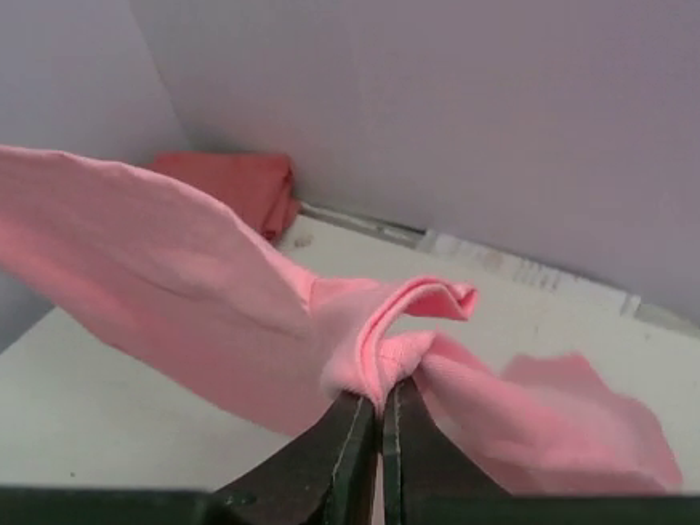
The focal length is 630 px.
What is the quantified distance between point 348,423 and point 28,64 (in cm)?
93.9

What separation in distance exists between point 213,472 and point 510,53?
57.1 cm

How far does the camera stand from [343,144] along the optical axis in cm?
93.7

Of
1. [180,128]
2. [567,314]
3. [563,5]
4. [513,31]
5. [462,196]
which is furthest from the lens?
[180,128]

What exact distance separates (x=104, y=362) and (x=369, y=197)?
17.51 inches

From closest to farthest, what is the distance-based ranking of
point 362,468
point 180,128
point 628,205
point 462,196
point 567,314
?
1. point 362,468
2. point 628,205
3. point 567,314
4. point 462,196
5. point 180,128

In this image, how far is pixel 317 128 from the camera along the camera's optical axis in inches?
37.21

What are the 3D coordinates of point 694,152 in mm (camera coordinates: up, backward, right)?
(116, -632, 360)

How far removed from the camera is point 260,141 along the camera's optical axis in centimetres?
104.0

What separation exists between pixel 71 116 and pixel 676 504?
3.427 ft

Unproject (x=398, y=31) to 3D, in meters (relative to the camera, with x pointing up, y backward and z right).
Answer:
(0.271, -0.756, 0.058)

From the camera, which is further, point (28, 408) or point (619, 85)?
point (28, 408)

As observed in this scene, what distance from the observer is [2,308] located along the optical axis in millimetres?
952

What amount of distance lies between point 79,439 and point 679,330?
75.3 centimetres

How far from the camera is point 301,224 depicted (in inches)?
39.57

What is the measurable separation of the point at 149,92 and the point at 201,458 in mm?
615

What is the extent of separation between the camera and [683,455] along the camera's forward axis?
613 millimetres

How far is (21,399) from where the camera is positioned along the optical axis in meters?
0.845

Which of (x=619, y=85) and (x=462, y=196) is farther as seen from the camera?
(x=462, y=196)

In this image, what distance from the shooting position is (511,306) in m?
0.806

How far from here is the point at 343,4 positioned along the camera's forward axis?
77.7 centimetres

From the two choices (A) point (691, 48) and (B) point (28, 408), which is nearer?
(A) point (691, 48)

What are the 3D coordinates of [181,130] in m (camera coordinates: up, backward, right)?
(0.225, -1.130, -0.286)
